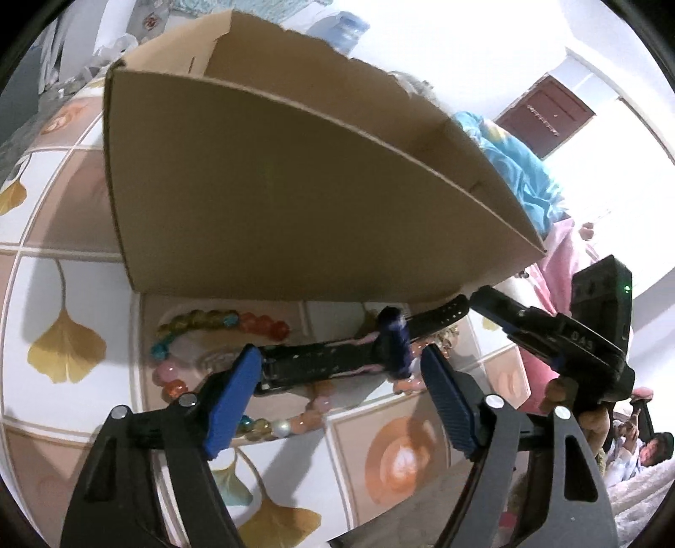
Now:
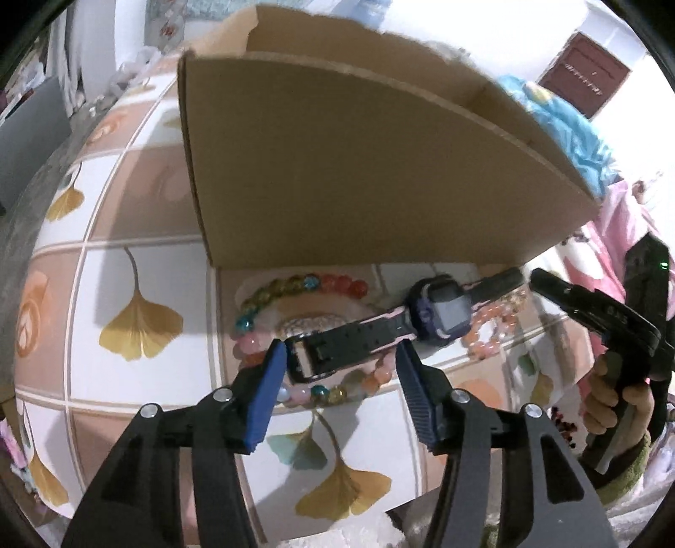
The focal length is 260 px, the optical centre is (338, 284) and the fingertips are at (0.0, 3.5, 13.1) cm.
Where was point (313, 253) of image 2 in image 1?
[237, 285]
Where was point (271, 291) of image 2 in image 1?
[191, 323]
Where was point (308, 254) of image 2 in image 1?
[232, 286]
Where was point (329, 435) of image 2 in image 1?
[253, 472]
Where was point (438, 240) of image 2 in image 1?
[373, 278]
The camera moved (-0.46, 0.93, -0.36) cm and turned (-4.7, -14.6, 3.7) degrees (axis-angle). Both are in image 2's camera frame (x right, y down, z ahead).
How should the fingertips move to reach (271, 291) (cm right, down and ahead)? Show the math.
In image 1: (191, 323)
Lens distortion: too large to triangulate
Depth ≈ 13.5 cm
Right of the camera = (x - centre x) * depth / focal length = (271 - 338) * 13.5 / 260 = -3.5 cm
Down from the camera = (y - centre y) * depth / focal length = (291 - 284) * 13.5 / 260 = 0.4 cm
Offset = (right, down, depth) - fingertips = (-3.5, 0.4, 13.5) - (0.0, 3.5, 13.1) = (-3.5, -3.1, 0.4) cm
Is that point where the fingertips would close? no
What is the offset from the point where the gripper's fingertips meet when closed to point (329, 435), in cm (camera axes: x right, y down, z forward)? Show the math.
In image 1: (253, 472)
Lens distortion: too large to triangulate
Depth ≈ 11.5 cm
Right of the camera ≈ -0.5 cm
Down from the camera ≈ 7.6 cm
Offset = (right, down, depth) - fingertips = (-0.5, 7.6, 11.5) - (0.0, 3.5, 13.1) = (-0.5, 4.1, -1.6) cm
Is that point where the fingertips would close? no
